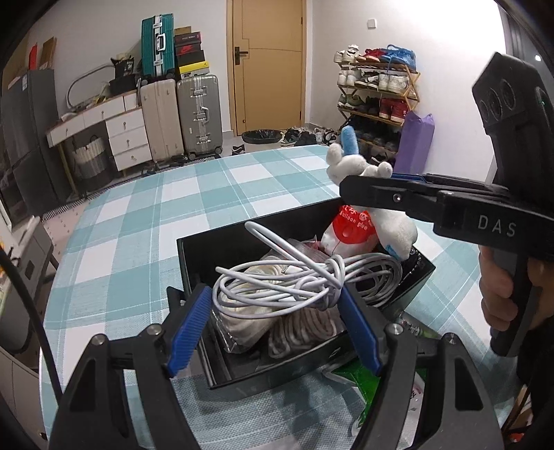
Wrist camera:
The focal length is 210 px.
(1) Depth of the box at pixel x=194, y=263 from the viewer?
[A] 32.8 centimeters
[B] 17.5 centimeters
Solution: B
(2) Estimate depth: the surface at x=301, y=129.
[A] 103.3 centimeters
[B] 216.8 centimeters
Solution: B
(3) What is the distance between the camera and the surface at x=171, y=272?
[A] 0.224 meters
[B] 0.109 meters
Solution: A
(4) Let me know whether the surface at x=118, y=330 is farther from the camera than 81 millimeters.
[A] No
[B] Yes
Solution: B
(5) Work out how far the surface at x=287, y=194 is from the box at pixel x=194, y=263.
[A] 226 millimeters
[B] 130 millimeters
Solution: A
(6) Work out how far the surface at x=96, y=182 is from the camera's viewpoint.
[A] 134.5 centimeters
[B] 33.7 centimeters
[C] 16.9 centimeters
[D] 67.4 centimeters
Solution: A
